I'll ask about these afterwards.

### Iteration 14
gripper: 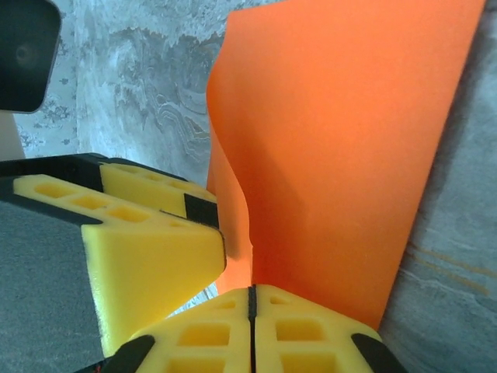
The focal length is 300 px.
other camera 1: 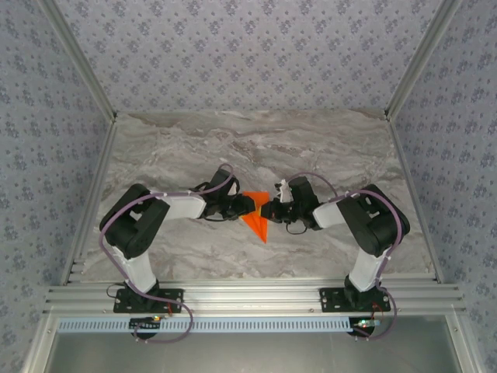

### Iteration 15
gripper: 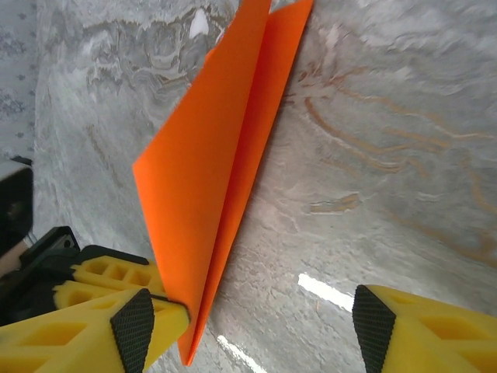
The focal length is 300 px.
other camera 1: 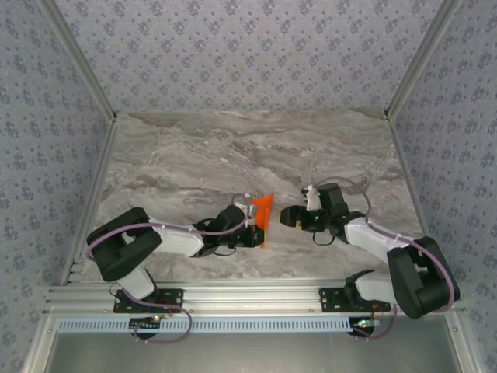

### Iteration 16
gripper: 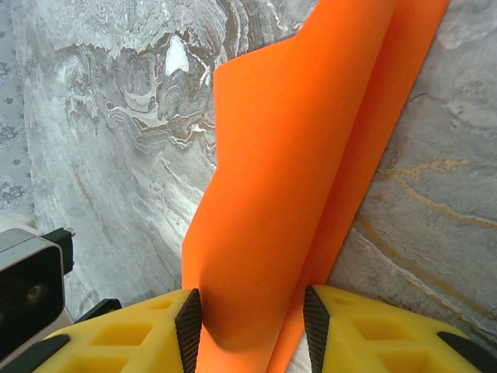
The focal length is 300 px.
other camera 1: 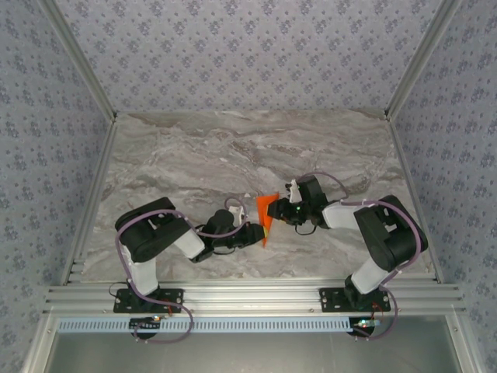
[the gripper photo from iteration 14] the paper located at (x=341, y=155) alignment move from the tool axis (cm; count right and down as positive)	2.3, -4.6
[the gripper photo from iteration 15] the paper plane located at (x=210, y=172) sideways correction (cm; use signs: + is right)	-1.8
